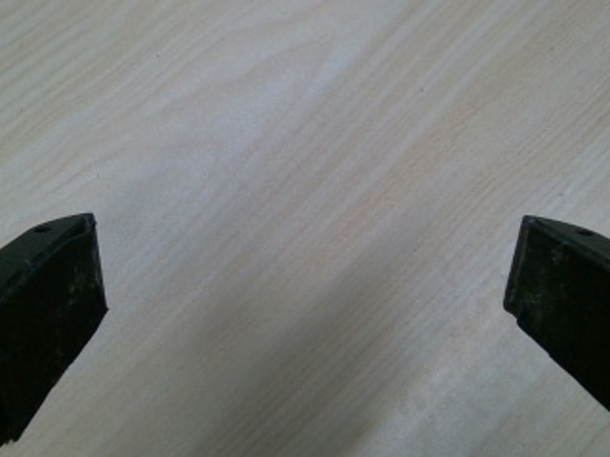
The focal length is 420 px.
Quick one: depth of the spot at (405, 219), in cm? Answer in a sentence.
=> The spot at (405, 219) has a depth from the camera of 15 centimetres.
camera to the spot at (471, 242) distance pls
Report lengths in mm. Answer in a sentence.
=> Measured from the camera, the spot at (471, 242) is 147 millimetres away.
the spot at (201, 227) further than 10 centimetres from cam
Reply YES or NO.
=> YES
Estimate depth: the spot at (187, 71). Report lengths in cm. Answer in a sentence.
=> Seen from the camera, the spot at (187, 71) lies at a depth of 16 centimetres.
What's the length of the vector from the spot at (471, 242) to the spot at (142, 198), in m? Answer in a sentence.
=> The Euclidean distance from the spot at (471, 242) to the spot at (142, 198) measures 0.12 metres.
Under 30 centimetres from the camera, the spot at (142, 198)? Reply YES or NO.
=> YES
